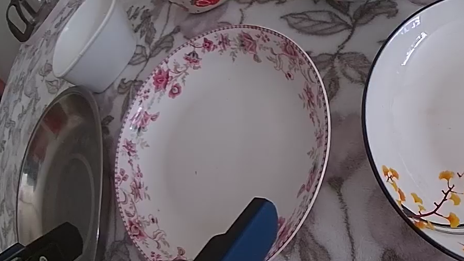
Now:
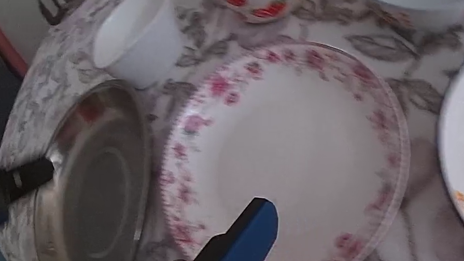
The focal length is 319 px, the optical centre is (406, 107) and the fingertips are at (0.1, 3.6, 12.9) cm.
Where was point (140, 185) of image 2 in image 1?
[99, 186]
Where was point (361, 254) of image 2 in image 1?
[291, 238]
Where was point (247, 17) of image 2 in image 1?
[188, 8]
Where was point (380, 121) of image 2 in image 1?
[309, 98]
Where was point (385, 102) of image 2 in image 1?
[312, 79]
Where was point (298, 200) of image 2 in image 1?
[236, 186]
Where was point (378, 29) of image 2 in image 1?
[313, 5]
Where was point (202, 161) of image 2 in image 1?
[151, 156]
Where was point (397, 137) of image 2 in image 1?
[324, 114]
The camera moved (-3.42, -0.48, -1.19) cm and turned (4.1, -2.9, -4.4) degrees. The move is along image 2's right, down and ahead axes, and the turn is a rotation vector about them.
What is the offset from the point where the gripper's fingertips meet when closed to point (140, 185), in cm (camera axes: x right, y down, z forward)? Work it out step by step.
Same point in image 1: (99, 186)
Lens distortion: too large to triangulate
Depth by eye ≈ 19.8 cm
Right of the camera ≈ -23.1 cm
Down from the camera ≈ 6.7 cm
Offset = (right, down, depth) - fingertips = (-23.1, 6.7, 19.8) - (0.1, 3.6, 12.9) = (-23.2, 3.1, 6.9) cm
Between the fingers? no
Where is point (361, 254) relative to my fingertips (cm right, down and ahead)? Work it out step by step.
Same point in image 1: (291, 238)
Lens distortion: too large to triangulate
Depth by eye ≈ 15.4 cm
Right of the camera ≈ -2.4 cm
Down from the camera ≈ 7.7 cm
Offset = (right, down, depth) - fingertips = (-2.4, 7.7, 15.4) - (0.1, 3.6, 12.9) = (-2.5, 4.1, 2.5) cm
Between the fingers? no
